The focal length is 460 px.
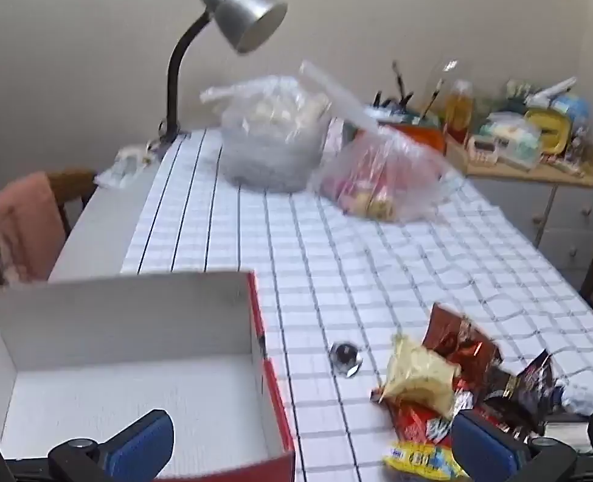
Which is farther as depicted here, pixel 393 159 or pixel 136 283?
pixel 393 159

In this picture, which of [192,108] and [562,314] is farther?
[192,108]

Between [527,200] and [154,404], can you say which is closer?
[154,404]

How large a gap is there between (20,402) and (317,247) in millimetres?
459

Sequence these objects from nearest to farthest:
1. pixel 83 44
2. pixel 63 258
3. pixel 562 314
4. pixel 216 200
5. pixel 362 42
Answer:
pixel 562 314, pixel 63 258, pixel 216 200, pixel 83 44, pixel 362 42

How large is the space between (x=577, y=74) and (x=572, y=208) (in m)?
0.528

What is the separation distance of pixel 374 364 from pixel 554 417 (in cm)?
20.4

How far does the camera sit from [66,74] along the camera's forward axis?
1011mm

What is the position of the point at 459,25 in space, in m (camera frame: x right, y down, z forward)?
(0.443, -0.619, 1.119)

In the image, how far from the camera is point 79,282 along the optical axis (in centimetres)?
40.0

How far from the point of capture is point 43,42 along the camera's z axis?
3.135 feet

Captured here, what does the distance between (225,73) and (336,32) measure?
0.301 meters

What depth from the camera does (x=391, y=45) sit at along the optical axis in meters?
1.127

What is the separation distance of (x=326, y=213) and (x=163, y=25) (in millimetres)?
671

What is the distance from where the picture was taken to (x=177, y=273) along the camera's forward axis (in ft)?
1.366

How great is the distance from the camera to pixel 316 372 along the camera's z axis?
18.10 inches

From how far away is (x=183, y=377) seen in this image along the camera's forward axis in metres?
0.439

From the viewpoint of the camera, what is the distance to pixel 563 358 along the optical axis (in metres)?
0.483

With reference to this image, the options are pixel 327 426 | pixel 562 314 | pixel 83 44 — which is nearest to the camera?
pixel 327 426

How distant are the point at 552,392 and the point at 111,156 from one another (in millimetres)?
1128

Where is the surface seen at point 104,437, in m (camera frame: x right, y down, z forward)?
(-0.180, 0.175, 0.365)

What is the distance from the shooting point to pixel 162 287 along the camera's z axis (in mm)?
419

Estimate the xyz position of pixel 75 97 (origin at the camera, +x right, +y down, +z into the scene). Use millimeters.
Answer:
(-571, -388, 1043)
